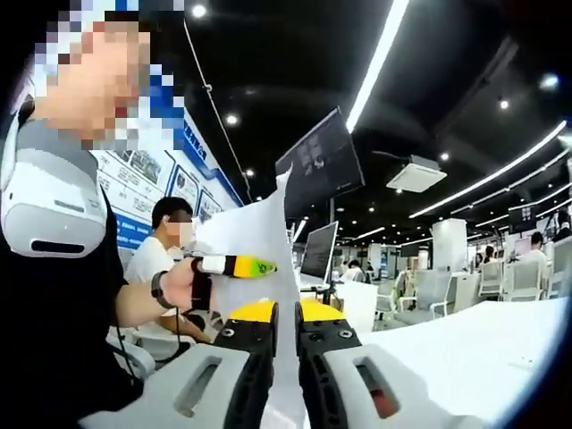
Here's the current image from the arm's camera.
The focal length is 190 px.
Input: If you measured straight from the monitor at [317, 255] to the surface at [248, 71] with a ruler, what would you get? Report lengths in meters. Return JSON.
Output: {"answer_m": 2.09}
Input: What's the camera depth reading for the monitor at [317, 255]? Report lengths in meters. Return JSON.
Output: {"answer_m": 0.79}
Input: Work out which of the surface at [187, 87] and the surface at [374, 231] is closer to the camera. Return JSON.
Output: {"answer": "surface at [187, 87]"}
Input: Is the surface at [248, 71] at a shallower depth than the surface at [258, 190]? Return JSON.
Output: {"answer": true}
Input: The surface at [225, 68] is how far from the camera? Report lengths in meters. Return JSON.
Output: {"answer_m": 1.56}
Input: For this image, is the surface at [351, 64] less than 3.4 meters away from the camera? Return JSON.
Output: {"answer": true}
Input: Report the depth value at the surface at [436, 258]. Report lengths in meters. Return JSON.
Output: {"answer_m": 4.89}
